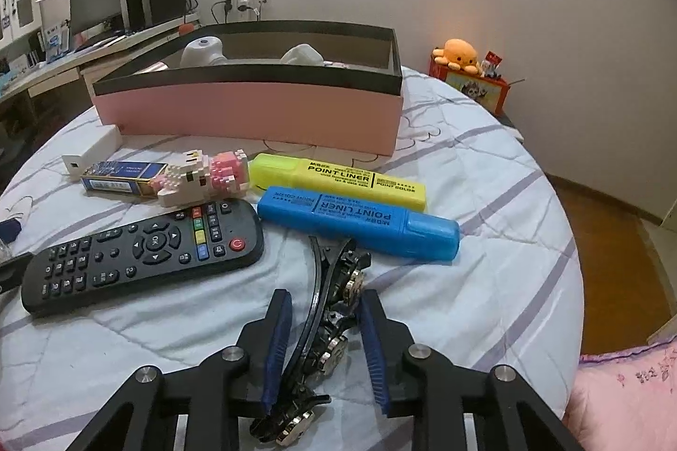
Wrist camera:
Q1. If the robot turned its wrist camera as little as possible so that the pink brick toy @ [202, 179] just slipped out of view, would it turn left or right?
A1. right

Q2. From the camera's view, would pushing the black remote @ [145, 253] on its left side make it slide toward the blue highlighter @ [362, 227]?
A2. yes

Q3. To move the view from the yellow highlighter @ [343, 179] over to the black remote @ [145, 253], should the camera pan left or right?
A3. left

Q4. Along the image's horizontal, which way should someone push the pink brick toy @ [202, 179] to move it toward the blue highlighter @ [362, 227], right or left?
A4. right

